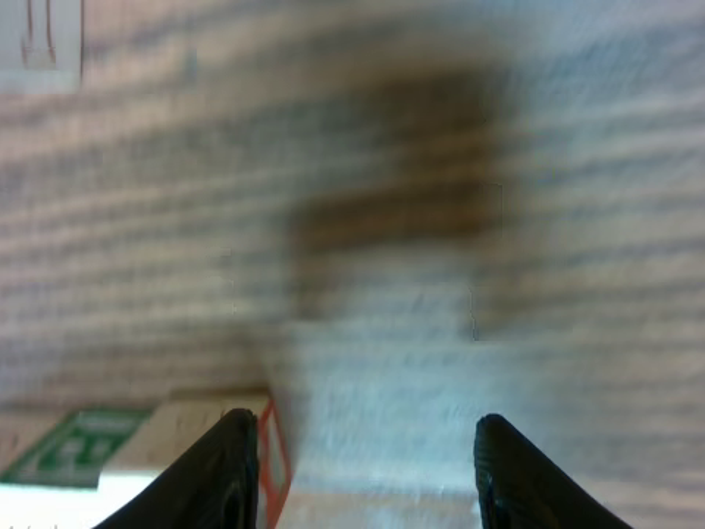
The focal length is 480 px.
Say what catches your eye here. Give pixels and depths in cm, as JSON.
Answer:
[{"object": "green-printed cube", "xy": [84, 438], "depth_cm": 12.6}]

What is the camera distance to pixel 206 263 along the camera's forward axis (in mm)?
117

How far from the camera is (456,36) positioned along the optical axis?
0.091 metres

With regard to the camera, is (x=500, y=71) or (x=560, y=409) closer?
(x=500, y=71)

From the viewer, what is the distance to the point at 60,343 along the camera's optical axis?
0.132m

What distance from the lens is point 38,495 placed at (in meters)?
0.111

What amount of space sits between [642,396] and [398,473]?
65 millimetres

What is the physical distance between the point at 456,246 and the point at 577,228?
26mm

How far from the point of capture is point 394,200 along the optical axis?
4.09 inches

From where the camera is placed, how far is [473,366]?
0.373ft

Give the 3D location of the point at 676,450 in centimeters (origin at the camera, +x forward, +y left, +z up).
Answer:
(11.2, -8.0, -4.6)

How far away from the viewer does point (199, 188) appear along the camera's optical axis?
111mm

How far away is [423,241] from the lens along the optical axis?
0.106m

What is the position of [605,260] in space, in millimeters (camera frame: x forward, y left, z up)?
(100, -55, 1)

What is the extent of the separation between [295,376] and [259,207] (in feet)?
0.145

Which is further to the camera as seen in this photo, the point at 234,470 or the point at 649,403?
the point at 649,403

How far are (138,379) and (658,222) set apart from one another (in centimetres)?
13.3

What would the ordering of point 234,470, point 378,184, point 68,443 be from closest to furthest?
1. point 234,470
2. point 378,184
3. point 68,443
